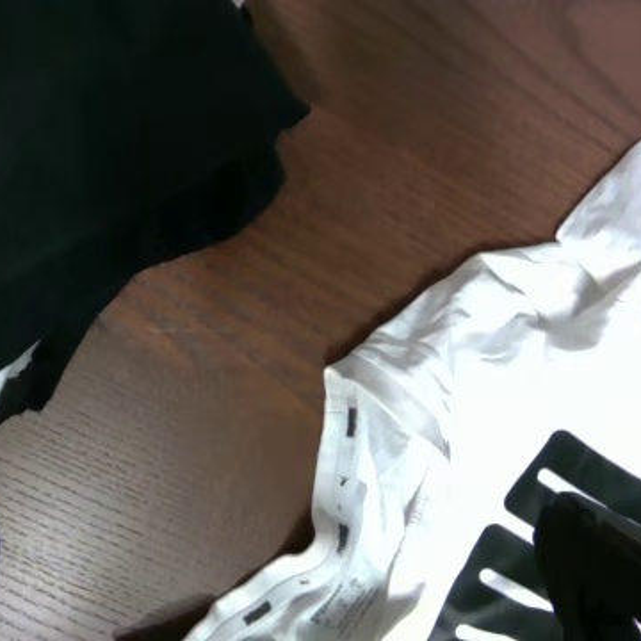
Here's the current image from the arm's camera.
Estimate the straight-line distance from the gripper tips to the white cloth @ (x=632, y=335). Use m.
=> ~0.276m
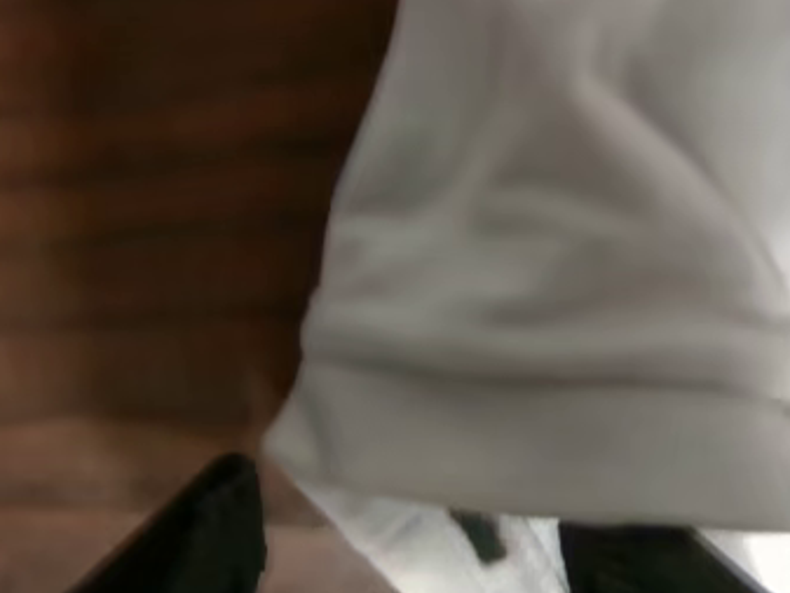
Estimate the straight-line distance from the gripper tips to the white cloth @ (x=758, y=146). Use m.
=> ~0.059m
